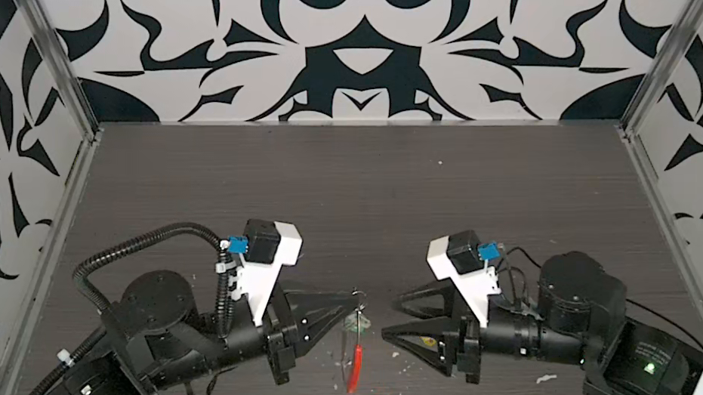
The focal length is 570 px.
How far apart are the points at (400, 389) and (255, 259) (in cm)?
47.4
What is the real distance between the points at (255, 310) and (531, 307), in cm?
26.1
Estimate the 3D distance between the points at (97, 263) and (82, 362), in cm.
16.6
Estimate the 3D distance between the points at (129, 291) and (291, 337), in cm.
14.4
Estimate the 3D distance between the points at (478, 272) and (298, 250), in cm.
16.9
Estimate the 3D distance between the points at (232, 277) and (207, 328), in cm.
5.6
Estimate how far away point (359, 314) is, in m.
0.59
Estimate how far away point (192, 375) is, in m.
0.52
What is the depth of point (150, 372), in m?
0.47
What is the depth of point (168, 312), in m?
0.46
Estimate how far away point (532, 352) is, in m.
0.55
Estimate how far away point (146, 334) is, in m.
0.45
